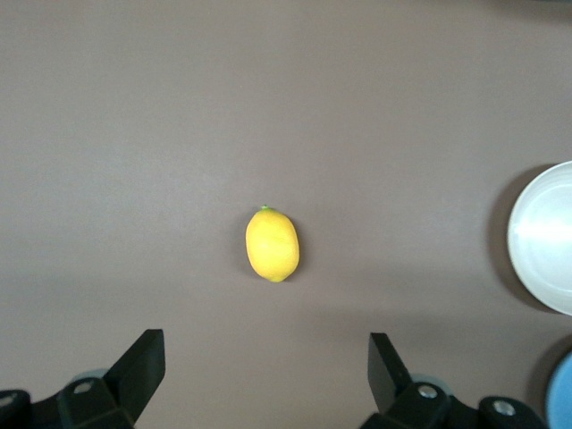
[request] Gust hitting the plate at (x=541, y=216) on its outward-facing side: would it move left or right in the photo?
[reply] Left
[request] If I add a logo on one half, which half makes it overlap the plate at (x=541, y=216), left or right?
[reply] Right
